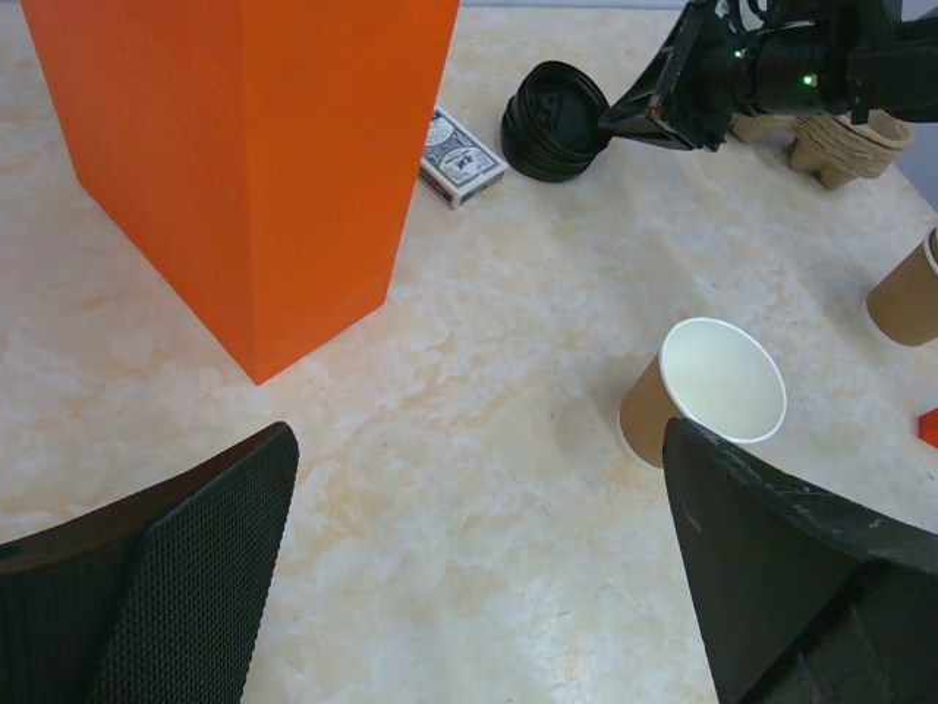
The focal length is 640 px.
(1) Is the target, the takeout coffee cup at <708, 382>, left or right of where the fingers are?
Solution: right
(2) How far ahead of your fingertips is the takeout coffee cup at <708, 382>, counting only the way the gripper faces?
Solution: around 18.9 centimeters
